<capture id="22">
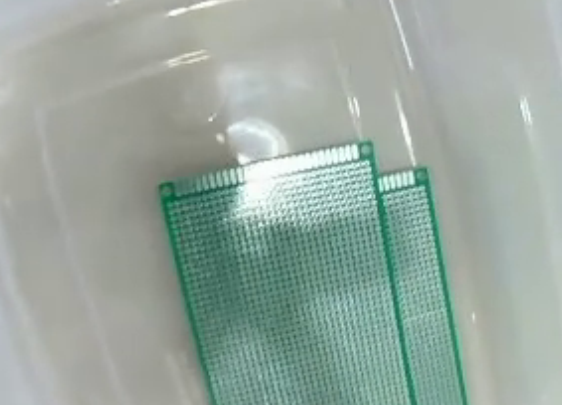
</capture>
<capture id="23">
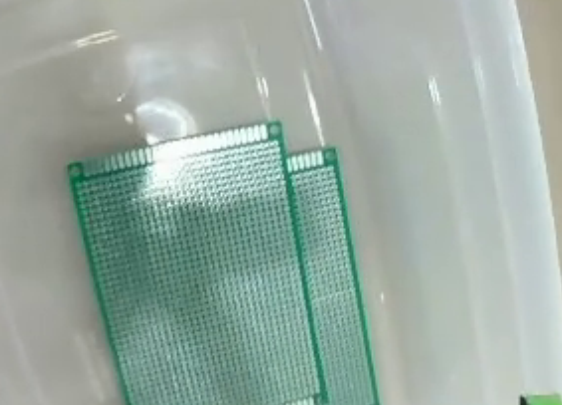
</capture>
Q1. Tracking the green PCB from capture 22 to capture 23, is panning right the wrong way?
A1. yes

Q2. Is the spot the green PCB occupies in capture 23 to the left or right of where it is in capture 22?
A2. left

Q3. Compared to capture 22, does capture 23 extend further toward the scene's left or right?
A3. right

